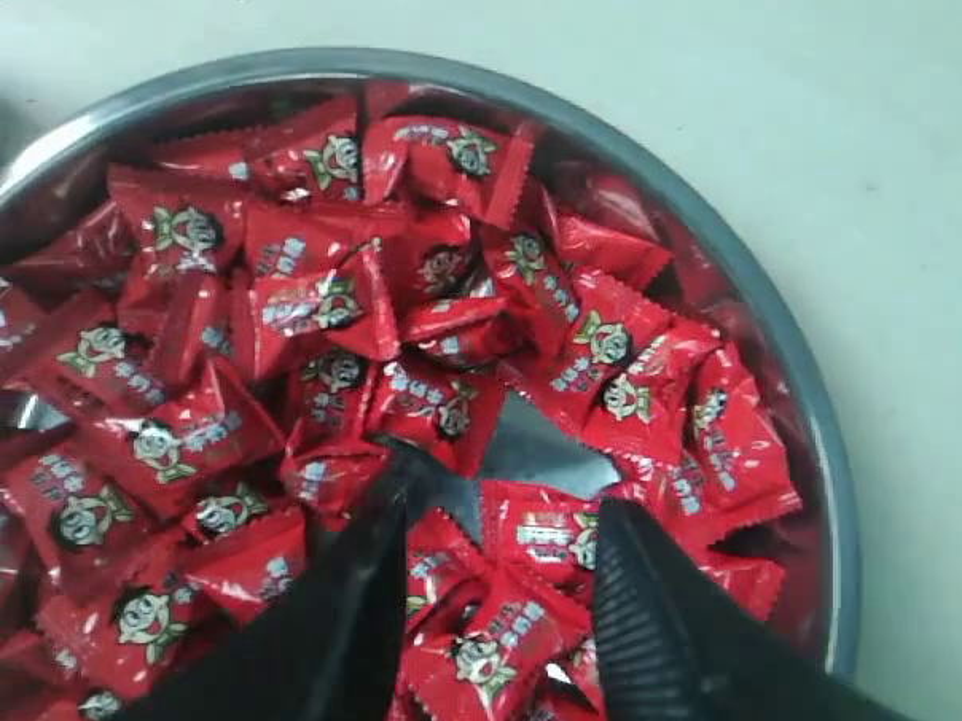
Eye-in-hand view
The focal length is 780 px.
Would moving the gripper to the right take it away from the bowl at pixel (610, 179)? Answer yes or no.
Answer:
No.
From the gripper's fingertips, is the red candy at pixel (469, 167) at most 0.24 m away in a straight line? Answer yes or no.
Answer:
Yes.
